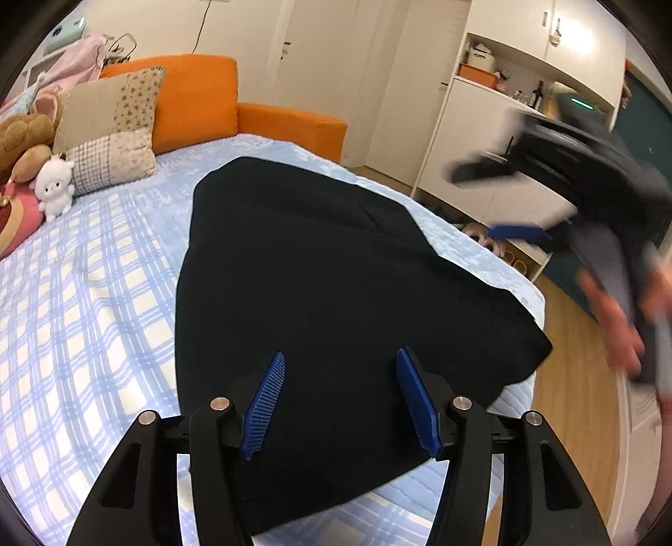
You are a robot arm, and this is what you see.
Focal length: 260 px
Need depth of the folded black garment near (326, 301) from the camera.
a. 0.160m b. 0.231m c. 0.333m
a

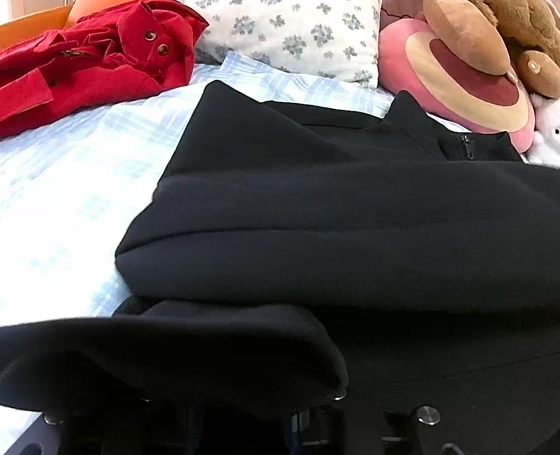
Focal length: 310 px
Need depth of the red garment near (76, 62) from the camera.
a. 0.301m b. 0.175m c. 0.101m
a

